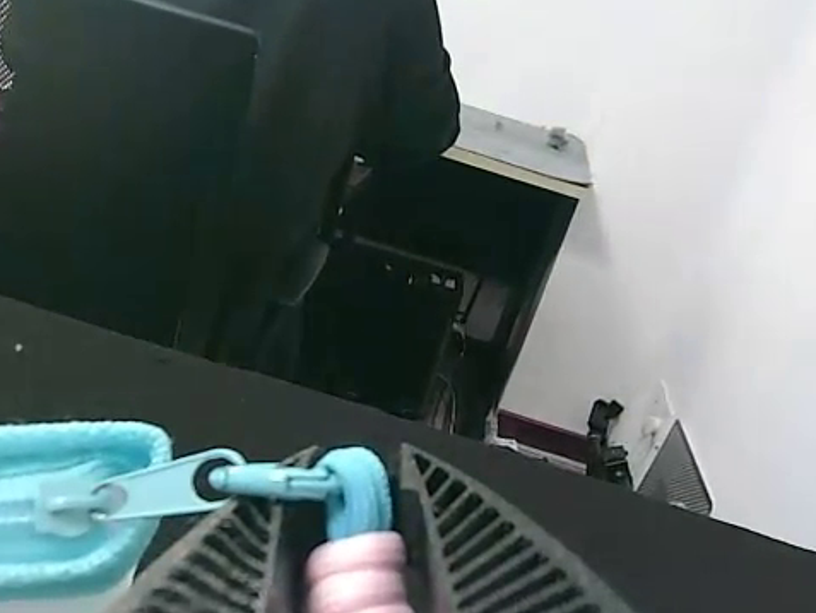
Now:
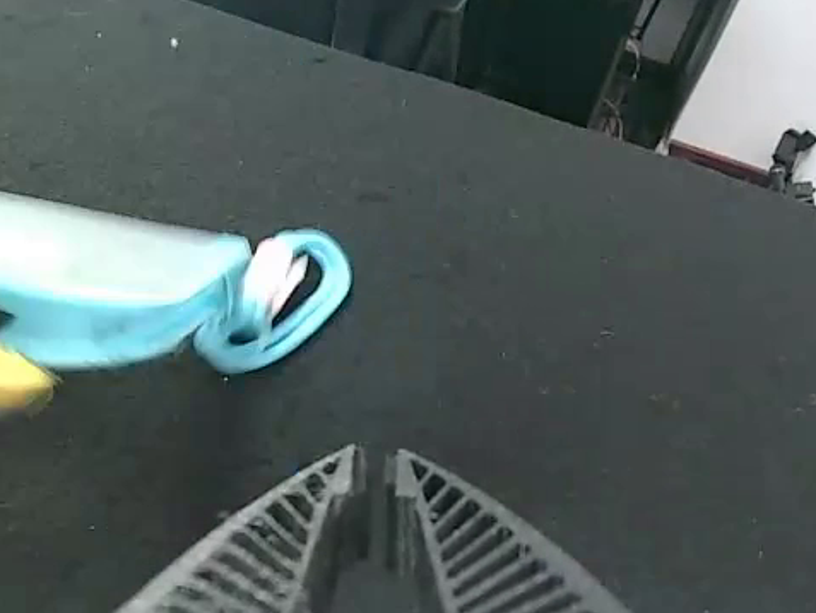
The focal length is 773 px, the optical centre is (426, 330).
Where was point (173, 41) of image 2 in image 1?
[18, 346]
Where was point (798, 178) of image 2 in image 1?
[611, 443]
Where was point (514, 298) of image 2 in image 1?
hidden
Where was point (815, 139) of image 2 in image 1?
[621, 408]
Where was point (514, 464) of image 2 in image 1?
out of view
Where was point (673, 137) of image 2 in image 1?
[500, 407]
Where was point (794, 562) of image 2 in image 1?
out of view
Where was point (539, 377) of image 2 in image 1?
out of view
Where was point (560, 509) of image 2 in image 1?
out of view
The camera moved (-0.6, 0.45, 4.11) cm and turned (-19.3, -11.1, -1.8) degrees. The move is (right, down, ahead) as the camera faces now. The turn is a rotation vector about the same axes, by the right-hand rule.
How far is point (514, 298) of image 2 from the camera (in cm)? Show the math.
Same point in image 1: hidden, so can't triangulate
Estimated depth ≈ 35.5 cm
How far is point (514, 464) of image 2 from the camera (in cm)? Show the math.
Same point in image 1: out of view, so can't triangulate
Estimated depth ≈ 29.5 cm
